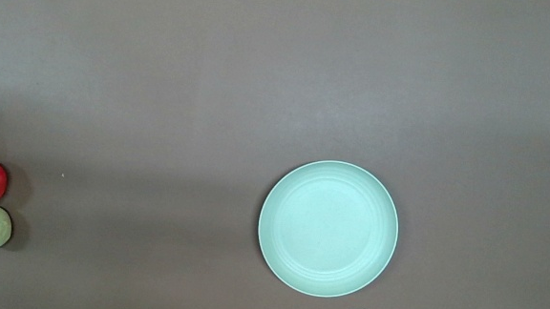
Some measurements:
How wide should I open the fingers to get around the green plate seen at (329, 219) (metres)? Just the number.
0.223
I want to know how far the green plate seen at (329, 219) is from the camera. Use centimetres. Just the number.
60.8
